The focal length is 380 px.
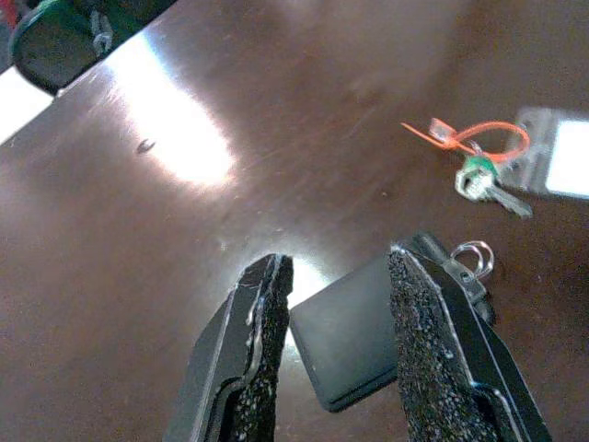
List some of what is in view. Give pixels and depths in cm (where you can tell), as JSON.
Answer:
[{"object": "fob", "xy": [353, 333], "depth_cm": 20.7}, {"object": "orange tie", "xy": [478, 138]}]

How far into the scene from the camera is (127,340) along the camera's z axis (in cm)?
27.3

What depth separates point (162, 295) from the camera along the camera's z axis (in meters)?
0.282

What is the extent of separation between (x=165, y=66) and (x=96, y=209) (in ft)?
0.682

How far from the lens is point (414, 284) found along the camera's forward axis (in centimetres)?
9.4

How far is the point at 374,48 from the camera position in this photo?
33.1 cm

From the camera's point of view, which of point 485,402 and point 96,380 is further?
point 96,380

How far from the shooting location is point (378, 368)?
0.194 meters

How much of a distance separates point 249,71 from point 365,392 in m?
0.327

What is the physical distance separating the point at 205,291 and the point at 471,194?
186mm

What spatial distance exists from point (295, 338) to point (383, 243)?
0.078 meters

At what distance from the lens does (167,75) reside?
45.7 cm

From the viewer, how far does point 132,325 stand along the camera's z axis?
0.913ft

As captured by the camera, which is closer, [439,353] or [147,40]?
[439,353]

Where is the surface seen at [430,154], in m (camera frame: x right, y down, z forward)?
(0.088, -0.043, 0.248)

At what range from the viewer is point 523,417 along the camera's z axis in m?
0.062

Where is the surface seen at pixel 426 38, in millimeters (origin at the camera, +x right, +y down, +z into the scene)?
(106, -150, 309)
